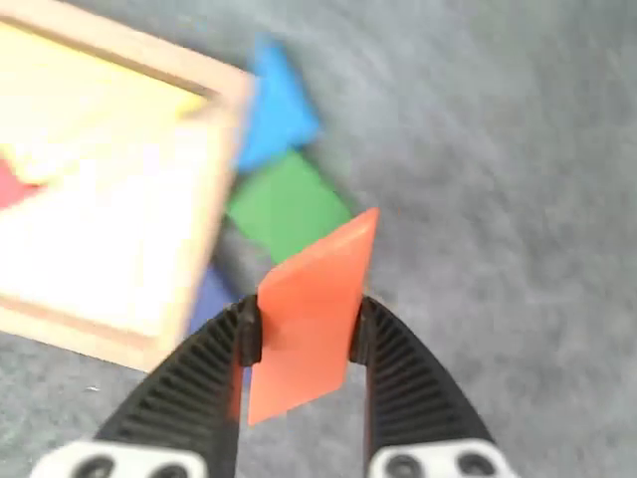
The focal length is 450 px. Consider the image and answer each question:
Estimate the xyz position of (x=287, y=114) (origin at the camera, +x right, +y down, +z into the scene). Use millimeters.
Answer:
(-9, -43, 162)

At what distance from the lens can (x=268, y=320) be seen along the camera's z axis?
12.3 centimetres

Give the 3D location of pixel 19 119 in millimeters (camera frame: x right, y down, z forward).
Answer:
(-101, -39, 155)

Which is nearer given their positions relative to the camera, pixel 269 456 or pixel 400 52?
pixel 400 52

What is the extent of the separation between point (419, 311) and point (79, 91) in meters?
0.157

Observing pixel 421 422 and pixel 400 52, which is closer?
pixel 421 422

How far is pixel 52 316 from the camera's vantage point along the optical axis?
17.9 centimetres

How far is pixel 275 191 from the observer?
171 mm

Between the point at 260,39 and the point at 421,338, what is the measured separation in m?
0.140

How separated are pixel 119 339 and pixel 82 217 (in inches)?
1.99

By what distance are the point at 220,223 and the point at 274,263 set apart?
0.028m

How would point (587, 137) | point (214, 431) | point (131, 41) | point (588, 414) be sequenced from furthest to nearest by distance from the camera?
1. point (588, 414)
2. point (587, 137)
3. point (131, 41)
4. point (214, 431)

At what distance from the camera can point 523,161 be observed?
183mm

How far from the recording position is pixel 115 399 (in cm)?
20.1

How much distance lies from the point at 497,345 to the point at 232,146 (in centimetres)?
14.5

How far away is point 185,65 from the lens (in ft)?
0.508

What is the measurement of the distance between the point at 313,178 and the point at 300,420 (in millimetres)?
113

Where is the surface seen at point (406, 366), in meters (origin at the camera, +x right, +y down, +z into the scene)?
(0.020, 0.029, 0.100)

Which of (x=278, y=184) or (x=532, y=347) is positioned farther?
(x=532, y=347)

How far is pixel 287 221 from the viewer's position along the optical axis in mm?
174

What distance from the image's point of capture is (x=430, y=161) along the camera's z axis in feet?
0.590

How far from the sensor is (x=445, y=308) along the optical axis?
0.199 m

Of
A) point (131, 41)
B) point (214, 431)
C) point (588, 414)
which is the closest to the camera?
point (214, 431)
